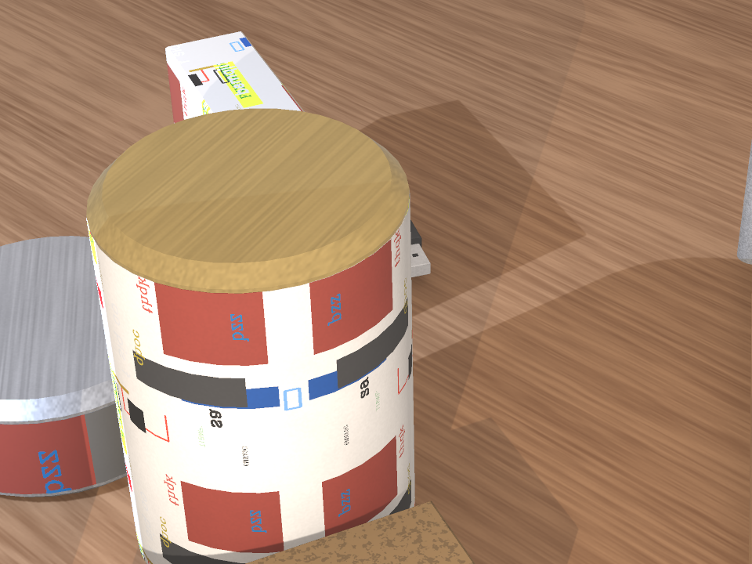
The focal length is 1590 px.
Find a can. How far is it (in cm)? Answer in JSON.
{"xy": [257, 331], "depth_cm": 34.2}
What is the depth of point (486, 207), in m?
0.552
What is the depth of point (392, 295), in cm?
36.1
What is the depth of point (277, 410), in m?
0.356
